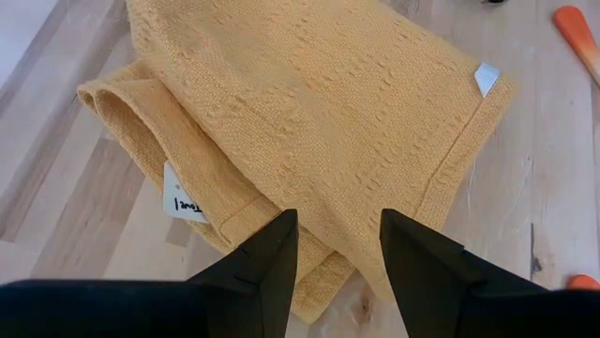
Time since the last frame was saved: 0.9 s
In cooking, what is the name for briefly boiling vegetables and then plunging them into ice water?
Blanching
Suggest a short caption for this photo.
Yellow cloth beneath a gripper
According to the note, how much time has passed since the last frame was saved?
It has been 0.9 s since the last frame was saved.
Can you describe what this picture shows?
A black two-fingered gripper is positioned over a folded yellow textured cloth with pale tags, lying on a wood-patterned surface with orange objects at the right edge.
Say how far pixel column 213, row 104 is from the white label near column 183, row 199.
Approximately 5.4 centimetres.
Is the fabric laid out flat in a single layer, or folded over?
Folded over
